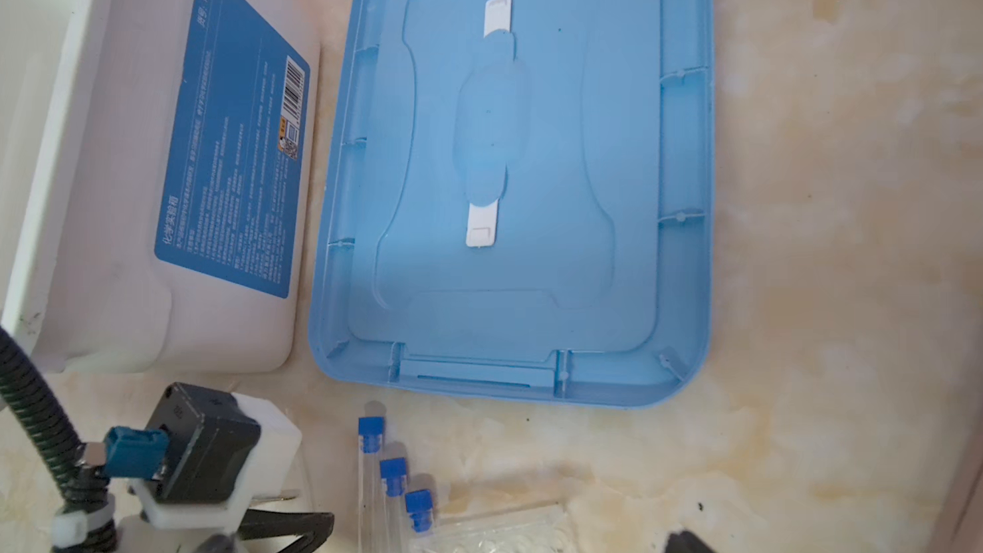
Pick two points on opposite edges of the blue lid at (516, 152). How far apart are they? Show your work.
Actual size ≈ 25.2 cm
Opposite edges: (331, 149), (712, 156)
Apparent size = √((712 - 331)² + (156 - 149)²) = 381 px
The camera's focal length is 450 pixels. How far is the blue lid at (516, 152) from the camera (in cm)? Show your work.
Depth = focal length · actual size / apparent size = 450 · 25.2 / 381 = 29.8 cm
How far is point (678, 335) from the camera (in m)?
0.22
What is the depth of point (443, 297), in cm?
28.1
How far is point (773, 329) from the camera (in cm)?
20.6
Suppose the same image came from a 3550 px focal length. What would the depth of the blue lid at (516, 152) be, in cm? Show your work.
Depth = focal length · actual size / apparent size = 3550 · 25.2 / 381 = 234.8 cm
